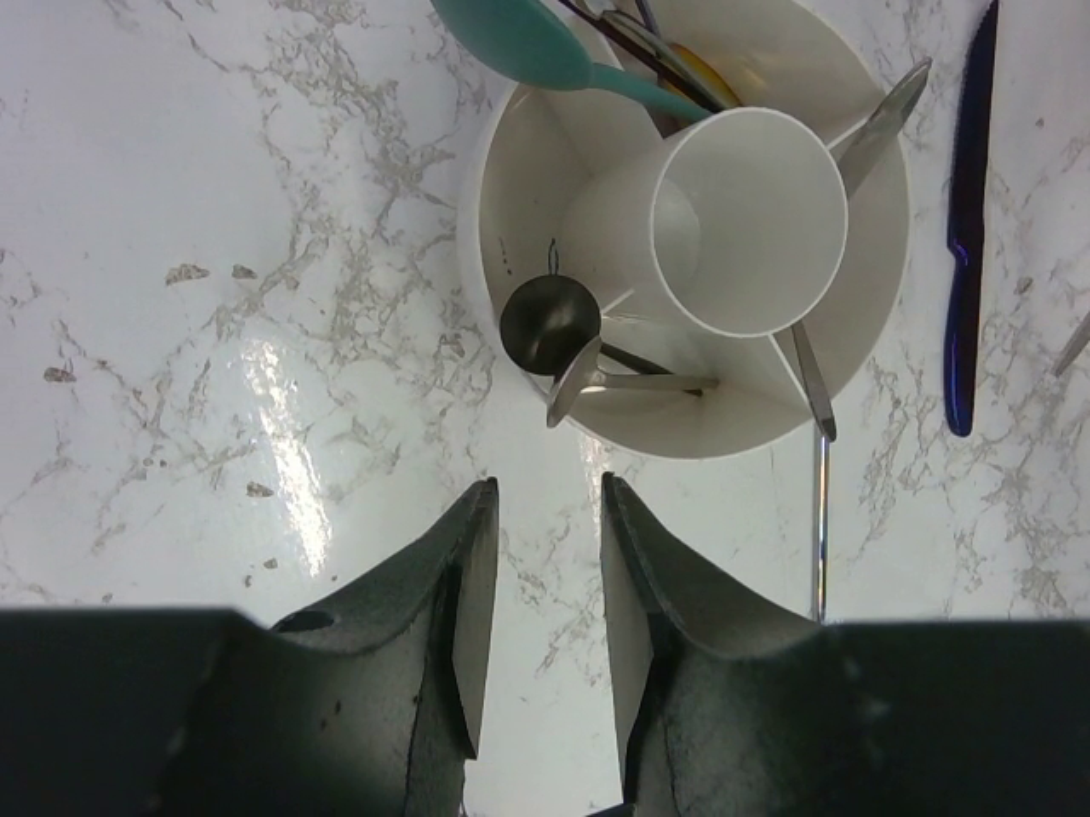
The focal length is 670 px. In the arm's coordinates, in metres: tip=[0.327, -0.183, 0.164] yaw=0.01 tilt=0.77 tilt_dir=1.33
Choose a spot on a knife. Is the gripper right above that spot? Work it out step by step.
Knife: at (975, 119)
Going straight down, the gripper lands at: (471, 407)
Gap right in the image ≈ 0.251 m
Gap up in the image ≈ 0.135 m
Image right, in the arm's axes = (cos(yaw), sin(yaw)) = (cos(0.01), sin(0.01)) = (1.000, 0.010)
Image up, in the arm's axes = (-sin(yaw), cos(yaw)) = (-0.010, 1.000)
Move = gap right * image right + gap up * image up = 0.251 * (1.000, 0.010) + 0.135 * (-0.010, 1.000) = (0.250, 0.138) m
New position = tip + move = (0.327, -0.183) + (0.250, 0.138) = (0.577, -0.045) m
Length of the move = sqrt(0.250^2 + 0.138^2) = 0.286 m
Lined up (within 0.02 m)? 0.286 >= 0.02, so no
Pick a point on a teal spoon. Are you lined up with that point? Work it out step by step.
Teal spoon: at (513, 34)
Going straight down, the gripper lands at: (471, 407)
Gap right in the image ≈ -0.005 m, after correcting for the viewing angle (in raw pixels, the point is right of the landing spot)
Gap up in the image ≈ 0.099 m
Image right, in the arm's axes = (cos(yaw), sin(yaw)) = (cos(0.01), sin(0.01)) = (1.000, 0.010)
Image up, in the arm's axes = (-sin(yaw), cos(yaw)) = (-0.010, 1.000)
Move = gap right * image right + gap up * image up = -0.005 * (1.000, 0.010) + 0.099 * (-0.010, 1.000) = (-0.006, 0.099) m
New position = tip + move = (0.327, -0.183) + (-0.006, 0.099) = (0.321, -0.084) m
Length of the move = sqrt((-0.006)^2 + 0.099^2) = 0.099 m
Lined up (within 0.02 m)? 0.099 >= 0.02, so no
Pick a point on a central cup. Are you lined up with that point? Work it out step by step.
Central cup: at (721, 225)
Going straight down, the gripper lands at: (471, 407)
Gap right in the image ≈ 0.091 m
Gap up in the image ≈ 0.074 m
Image right, in the arm's axes = (cos(yaw), sin(yaw)) = (cos(0.01), sin(0.01)) = (1.000, 0.010)
Image up, in the arm's axes = (-sin(yaw), cos(yaw)) = (-0.010, 1.000)
Move = gap right * image right + gap up * image up = 0.091 * (1.000, 0.010) + 0.074 * (-0.010, 1.000) = (0.090, 0.075) m
New position = tip + move = (0.327, -0.183) + (0.090, 0.075) = (0.417, -0.108) m
Length of the move = sqrt(0.090^2 + 0.075^2) = 0.117 m
Lined up (within 0.02 m)? 0.117 >= 0.02, so no
